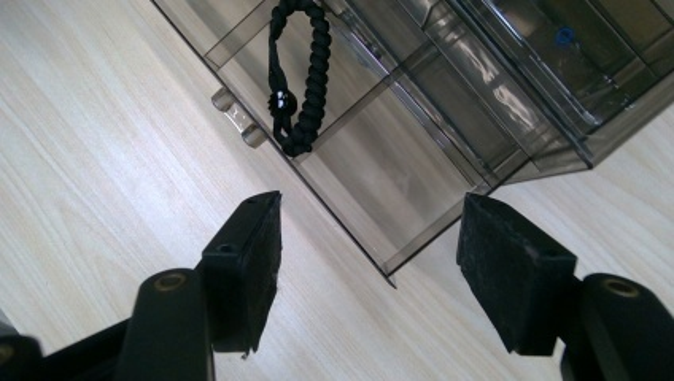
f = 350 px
From the camera's viewpoint, the closer of pixel 538,154 and pixel 429,218 is pixel 538,154.
Between pixel 396,146 and pixel 571,126, the one closer to the camera is pixel 571,126.
From the lens, pixel 450,173 is about 8.6 inches away.
Judging by eye, pixel 396,289 is 8.4 inches from the camera.
Pixel 643,188 appears at a camera distance of 8.5 inches.
